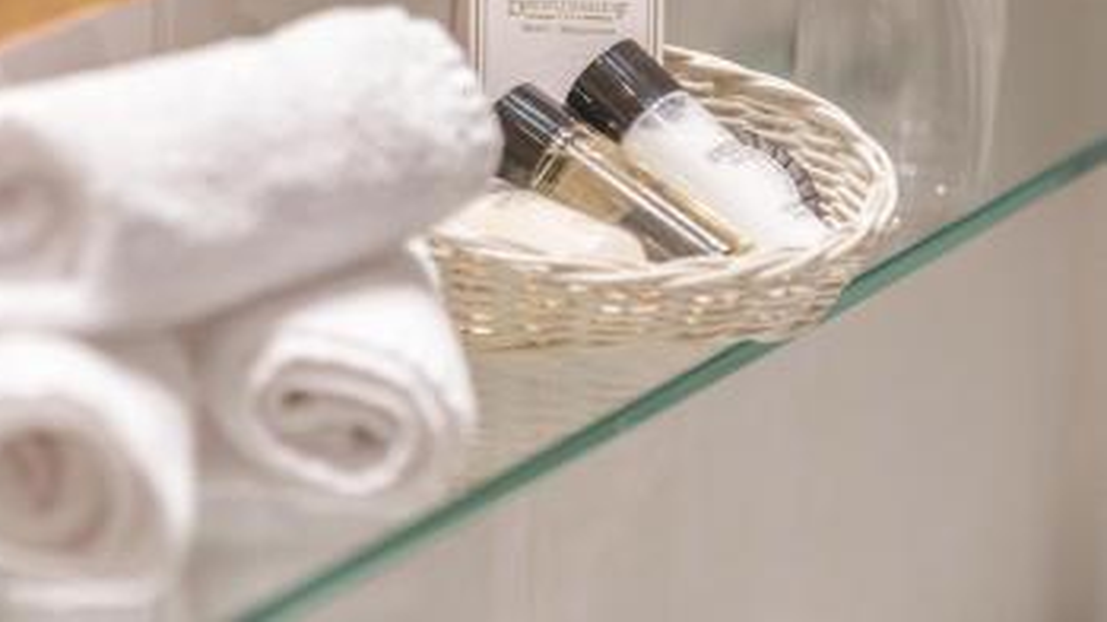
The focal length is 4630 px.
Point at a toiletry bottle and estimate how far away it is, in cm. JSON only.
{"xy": [693, 147], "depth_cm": 131.5}
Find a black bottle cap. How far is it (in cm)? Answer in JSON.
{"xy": [620, 87], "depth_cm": 132.0}
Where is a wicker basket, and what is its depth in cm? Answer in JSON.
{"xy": [693, 280], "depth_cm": 125.5}
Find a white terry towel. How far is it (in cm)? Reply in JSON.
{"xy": [204, 172], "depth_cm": 113.2}
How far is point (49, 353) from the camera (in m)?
1.120
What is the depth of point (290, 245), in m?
1.151
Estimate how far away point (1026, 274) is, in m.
1.757
